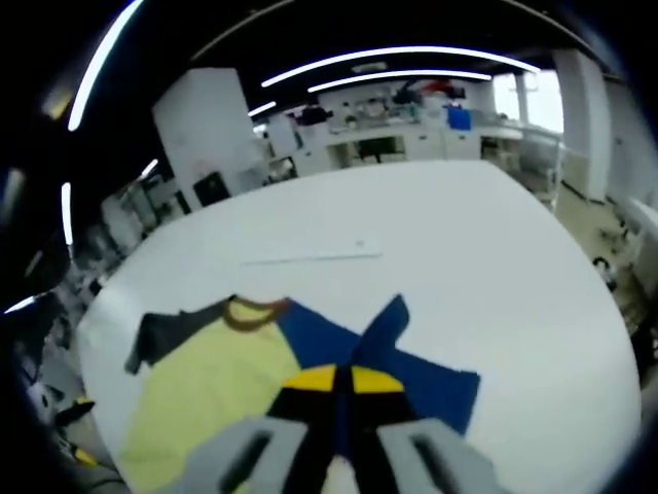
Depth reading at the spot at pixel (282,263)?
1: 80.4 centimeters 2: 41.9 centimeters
2: 41.9 centimeters
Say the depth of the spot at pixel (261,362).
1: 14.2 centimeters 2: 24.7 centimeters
2: 24.7 centimeters
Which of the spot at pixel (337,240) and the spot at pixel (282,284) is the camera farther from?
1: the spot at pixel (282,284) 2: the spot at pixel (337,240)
2: the spot at pixel (337,240)
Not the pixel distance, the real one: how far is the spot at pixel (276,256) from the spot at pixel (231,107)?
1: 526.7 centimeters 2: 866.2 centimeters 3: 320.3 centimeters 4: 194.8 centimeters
3: 320.3 centimeters
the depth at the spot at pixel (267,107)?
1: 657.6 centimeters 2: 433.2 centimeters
2: 433.2 centimeters
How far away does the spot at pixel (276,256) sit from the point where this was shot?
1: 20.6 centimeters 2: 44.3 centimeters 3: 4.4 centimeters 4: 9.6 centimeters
2: 44.3 centimeters
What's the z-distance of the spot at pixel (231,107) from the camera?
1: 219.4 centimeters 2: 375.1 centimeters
1: 219.4 centimeters
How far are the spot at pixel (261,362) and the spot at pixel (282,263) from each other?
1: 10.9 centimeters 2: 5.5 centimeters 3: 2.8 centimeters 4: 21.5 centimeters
4: 21.5 centimeters
